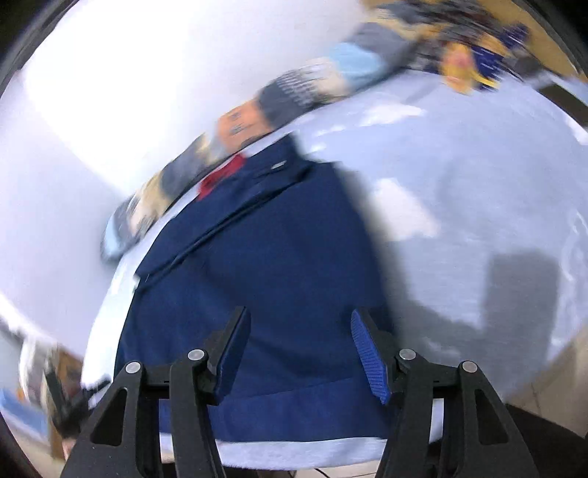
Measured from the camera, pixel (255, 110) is 61.1 centimetres away.
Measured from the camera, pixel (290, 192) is 29.8 centimetres away.
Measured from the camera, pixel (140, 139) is 95.8 centimetres away.
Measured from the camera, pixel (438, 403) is 9.8 centimetres away.
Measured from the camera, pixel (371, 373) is 7.8 centimetres away.
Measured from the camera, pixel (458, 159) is 19.6 centimetres away.
